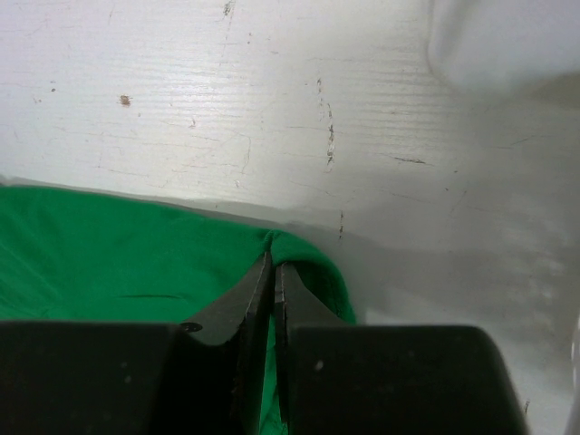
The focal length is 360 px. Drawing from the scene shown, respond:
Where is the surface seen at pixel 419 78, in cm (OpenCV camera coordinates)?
(4.5, -5.0, 12.3)

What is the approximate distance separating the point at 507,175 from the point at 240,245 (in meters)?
0.11

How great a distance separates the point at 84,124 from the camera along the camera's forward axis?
19.8 centimetres

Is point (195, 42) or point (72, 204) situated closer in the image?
point (195, 42)

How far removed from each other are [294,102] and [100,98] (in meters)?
0.11

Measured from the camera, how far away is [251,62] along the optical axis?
147mm

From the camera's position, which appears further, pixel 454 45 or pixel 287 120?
pixel 287 120

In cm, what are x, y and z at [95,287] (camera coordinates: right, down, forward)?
(-12.0, 4.0, 21.7)

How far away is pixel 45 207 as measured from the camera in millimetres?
220

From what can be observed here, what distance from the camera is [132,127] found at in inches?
7.22

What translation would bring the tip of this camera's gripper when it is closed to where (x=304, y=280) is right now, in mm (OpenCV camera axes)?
(12, 8, 0)

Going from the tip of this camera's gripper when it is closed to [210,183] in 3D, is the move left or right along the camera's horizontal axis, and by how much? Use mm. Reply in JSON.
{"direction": "left", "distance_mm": 32}

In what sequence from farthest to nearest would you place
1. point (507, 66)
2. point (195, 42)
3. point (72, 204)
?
point (72, 204), point (195, 42), point (507, 66)

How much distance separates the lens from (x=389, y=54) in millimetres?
125

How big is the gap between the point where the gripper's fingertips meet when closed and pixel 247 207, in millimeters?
33

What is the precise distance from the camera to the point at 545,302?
125mm

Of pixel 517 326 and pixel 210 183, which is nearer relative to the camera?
pixel 517 326

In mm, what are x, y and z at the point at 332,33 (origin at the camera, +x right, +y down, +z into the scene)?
(15, -70, 131)

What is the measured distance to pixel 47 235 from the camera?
22.4 centimetres

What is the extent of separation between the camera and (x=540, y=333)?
129 millimetres

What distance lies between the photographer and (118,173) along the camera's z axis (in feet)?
0.65

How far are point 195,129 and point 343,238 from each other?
86mm

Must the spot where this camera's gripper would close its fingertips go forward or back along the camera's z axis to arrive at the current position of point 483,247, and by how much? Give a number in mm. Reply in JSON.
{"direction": "back", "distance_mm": 20}

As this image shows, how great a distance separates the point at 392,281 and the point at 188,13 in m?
0.14

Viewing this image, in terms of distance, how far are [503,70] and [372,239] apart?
0.07 metres

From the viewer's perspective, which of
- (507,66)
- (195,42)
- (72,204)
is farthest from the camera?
(72,204)
